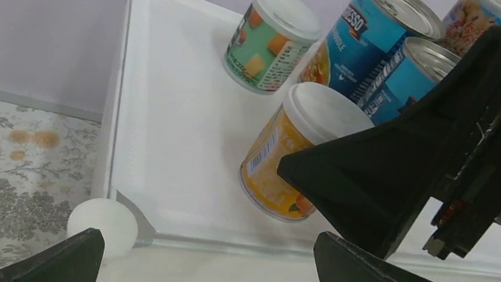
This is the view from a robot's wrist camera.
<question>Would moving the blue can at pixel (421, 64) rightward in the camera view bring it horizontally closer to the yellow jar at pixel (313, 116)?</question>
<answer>no</answer>
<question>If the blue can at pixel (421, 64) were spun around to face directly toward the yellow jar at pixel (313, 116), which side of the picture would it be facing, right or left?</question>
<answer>left</answer>
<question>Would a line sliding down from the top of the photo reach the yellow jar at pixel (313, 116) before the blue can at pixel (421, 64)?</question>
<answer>no</answer>
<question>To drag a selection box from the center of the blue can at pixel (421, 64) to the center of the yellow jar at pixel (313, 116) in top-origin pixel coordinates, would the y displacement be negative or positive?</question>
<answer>positive</answer>
